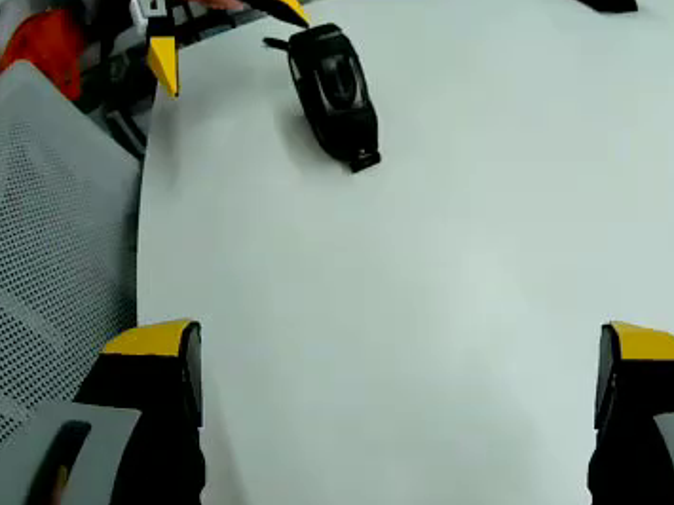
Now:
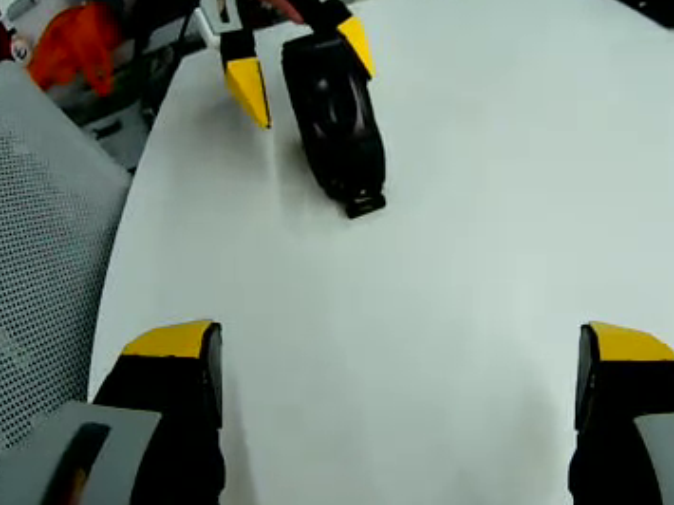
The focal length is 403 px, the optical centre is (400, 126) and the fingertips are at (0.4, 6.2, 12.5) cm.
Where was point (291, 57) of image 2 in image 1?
[300, 47]
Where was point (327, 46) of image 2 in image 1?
[329, 36]
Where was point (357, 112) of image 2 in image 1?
[357, 89]
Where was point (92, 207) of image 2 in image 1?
[109, 192]
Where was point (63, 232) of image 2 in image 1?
[85, 217]
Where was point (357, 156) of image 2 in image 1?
[353, 124]
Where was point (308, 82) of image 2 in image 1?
[317, 64]
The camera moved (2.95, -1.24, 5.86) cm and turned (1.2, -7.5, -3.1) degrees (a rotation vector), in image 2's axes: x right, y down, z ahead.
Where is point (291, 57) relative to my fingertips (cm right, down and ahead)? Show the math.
Match in image 1: (300, 47)
Lens distortion: small
With the camera's turn undone = (300, 47) rotated by (-1.2, 7.5, 3.1) degrees = (359, 54)
Parallax in x = 359 - 291 = 68 px
Pixels from centre = 359 - 400 = -41 px
Depth = (focal length · move right - pixels from centre · move ahead) / parallax = (403 · 2.95 - (-41) · 5.86) / 68 = (1188.85 - (-240.26)) / 68 = 1429.11 / 68 = 21.0 cm
Right of the camera ≈ -5.9 cm
Down from the camera ≈ -3.7 cm
Offset = (right, down, depth) - fingertips = (-5.9, -3.7, 21.0) - (0.4, 6.2, 12.5) = (-6.3, -9.9, 8.5) cm
Between the fingers? no
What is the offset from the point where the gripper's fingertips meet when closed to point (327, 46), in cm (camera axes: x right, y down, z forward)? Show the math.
Match in image 1: (329, 36)
Lens distortion: small
With the camera's turn undone = (329, 36) rotated by (-1.2, 7.5, 3.1) degrees = (387, 44)
Parallax in x = 387 - 327 = 60 px
Pixels from centre = 387 - 400 = -13 px
Depth = (focal length · move right - pixels from centre · move ahead) / parallax = (403 · 2.95 - (-13) · 5.86) / 60 = (1188.85 - (-76.18)) / 60 = 1265.03 / 60 = 21.1 cm
Right of the camera = (x - centre x) · depth / focal length = (327 - 400) · 21.1 / 403 = -3.8 cm
Down from the camera = (y - centre y) · depth / focal length = (46 - 126) · 21.1 / 403 = -4.2 cm
Offset = (right, down, depth) - fingertips = (-3.8, -4.2, 21.1) - (0.4, 6.2, 12.5) = (-4.2, -10.4, 8.6) cm
Between the fingers? no
